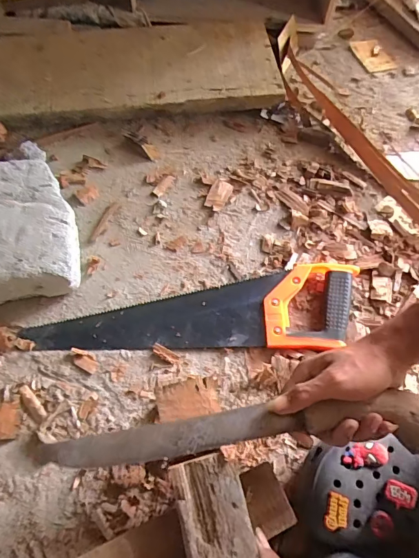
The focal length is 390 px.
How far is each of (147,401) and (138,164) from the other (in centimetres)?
37.2

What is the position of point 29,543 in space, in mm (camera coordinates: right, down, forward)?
(-180, 264, 392)

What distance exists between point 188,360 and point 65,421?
155 mm

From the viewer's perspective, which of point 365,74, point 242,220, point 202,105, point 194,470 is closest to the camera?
point 194,470

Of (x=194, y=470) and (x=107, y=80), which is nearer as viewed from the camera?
(x=194, y=470)

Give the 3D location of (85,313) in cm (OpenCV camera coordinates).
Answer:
(-16.1, 4.5, 50.9)

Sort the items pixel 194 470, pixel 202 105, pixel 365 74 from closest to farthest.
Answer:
pixel 194 470 → pixel 202 105 → pixel 365 74

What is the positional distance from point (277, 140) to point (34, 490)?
0.613 m

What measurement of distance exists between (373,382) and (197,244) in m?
0.309

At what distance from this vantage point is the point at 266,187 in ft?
2.060

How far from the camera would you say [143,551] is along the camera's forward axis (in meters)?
0.362

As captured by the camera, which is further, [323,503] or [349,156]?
[349,156]

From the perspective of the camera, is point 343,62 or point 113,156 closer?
point 113,156

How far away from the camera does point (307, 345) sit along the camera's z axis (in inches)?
19.18

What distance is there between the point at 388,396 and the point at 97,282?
0.373m

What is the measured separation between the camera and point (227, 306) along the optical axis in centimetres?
51.6

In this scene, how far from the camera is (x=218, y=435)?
36.4cm

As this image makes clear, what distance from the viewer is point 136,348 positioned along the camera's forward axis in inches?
19.32

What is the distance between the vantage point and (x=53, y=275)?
471mm

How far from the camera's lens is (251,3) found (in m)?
0.811

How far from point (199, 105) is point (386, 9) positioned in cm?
50.8

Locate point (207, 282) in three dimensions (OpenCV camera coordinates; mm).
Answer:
(-2, 4, 542)

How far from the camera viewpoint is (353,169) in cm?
65.2
